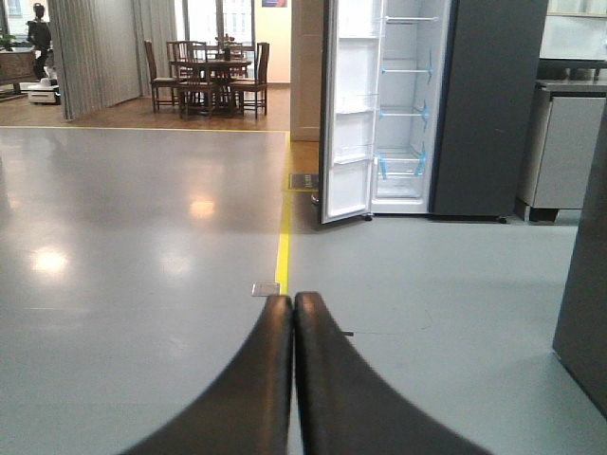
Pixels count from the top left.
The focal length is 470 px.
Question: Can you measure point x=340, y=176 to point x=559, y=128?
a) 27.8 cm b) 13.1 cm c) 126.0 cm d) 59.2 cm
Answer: c)

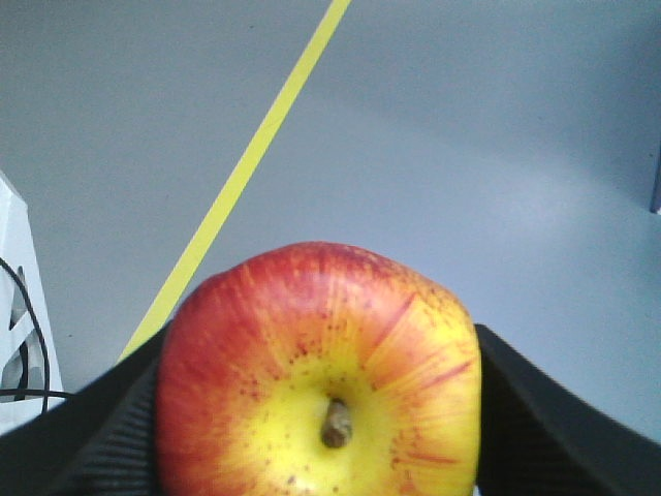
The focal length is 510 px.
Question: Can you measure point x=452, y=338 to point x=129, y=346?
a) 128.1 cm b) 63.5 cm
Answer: a)

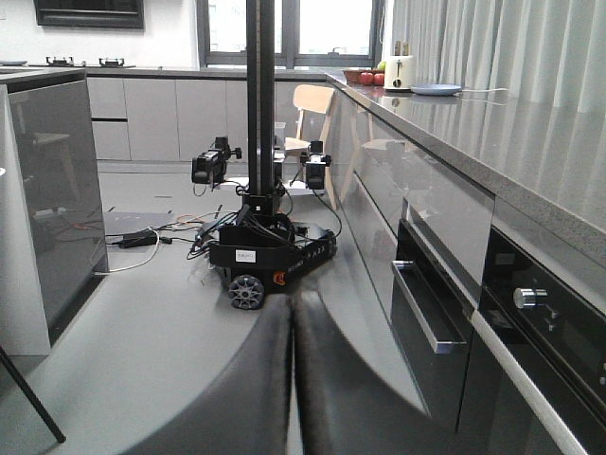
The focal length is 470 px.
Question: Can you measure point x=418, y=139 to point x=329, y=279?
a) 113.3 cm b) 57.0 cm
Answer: a)

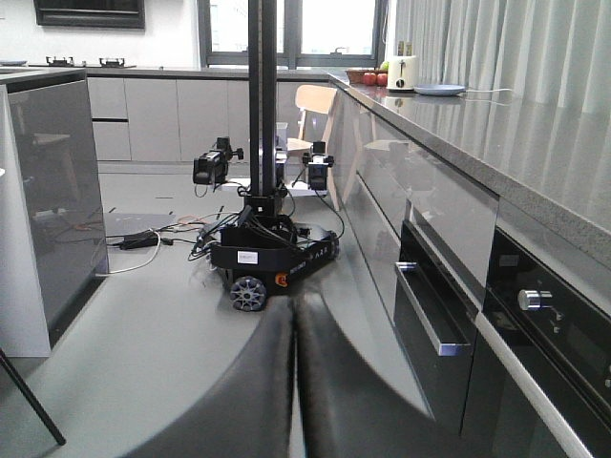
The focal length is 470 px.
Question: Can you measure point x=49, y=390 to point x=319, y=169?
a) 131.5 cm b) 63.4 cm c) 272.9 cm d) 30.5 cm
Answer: a)

